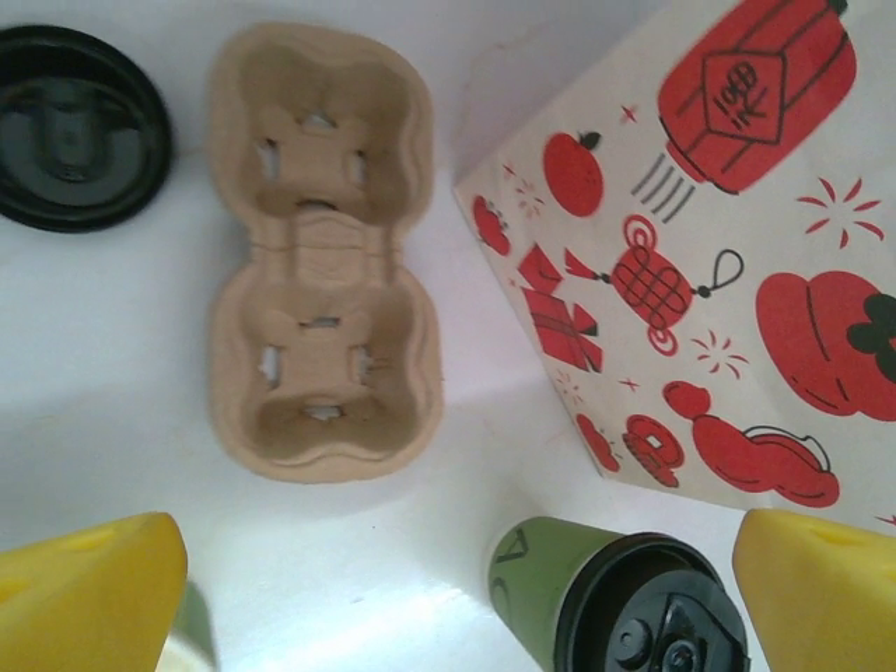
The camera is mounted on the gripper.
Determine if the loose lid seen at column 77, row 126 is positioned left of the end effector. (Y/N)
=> Y.
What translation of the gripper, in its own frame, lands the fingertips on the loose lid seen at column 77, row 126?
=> 17.8 centimeters to the left, 4.9 centimeters up and 20.4 centimeters forward.
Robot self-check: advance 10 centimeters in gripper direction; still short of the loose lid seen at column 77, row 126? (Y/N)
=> Y.
